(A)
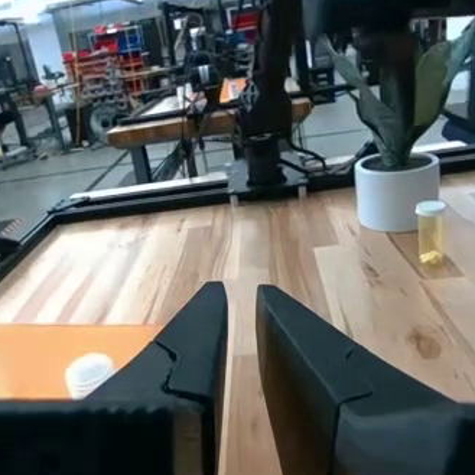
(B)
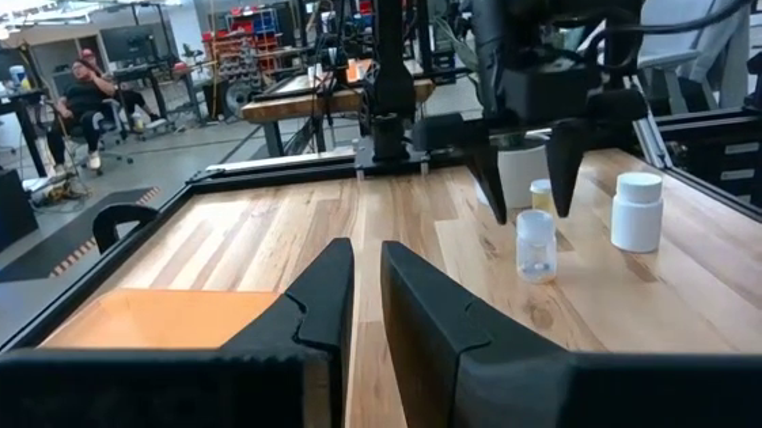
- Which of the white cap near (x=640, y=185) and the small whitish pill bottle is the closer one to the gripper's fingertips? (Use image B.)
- The small whitish pill bottle.
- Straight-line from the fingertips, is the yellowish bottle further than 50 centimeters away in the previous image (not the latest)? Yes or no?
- No.
